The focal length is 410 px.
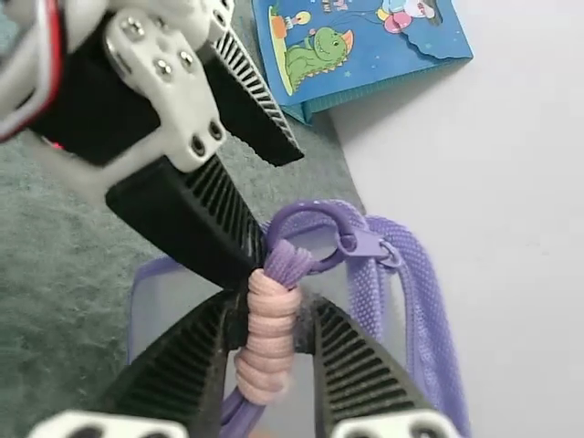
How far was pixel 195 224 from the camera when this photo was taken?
4.47 inches

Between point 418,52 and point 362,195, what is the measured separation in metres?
0.209

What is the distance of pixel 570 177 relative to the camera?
0.448m

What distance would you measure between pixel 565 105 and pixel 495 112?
7.3cm

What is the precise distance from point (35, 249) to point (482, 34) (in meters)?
0.546

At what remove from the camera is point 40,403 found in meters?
0.232

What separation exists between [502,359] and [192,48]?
49.0 cm

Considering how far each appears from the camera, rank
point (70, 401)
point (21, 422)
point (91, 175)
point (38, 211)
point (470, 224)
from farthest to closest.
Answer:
point (470, 224) → point (38, 211) → point (70, 401) → point (21, 422) → point (91, 175)

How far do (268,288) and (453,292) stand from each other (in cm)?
45.4

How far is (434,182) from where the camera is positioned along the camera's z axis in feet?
1.808

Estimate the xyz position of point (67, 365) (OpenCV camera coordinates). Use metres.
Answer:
(-0.142, 0.089, 0.251)

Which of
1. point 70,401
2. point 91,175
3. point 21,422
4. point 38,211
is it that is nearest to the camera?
point 91,175

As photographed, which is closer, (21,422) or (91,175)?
(91,175)

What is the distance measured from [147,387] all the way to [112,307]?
230 mm

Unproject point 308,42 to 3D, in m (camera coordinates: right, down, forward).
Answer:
(0.011, -0.248, 0.578)

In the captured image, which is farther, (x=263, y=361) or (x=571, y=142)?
(x=571, y=142)

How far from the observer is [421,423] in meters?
0.075

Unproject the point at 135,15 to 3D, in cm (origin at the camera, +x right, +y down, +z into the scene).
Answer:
(-3.8, -4.6, 9.4)

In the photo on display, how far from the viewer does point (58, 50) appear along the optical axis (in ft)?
0.282

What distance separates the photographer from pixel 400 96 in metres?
0.600

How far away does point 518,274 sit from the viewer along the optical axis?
1.547ft

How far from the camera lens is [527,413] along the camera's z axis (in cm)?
45.0

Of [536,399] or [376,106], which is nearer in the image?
[536,399]
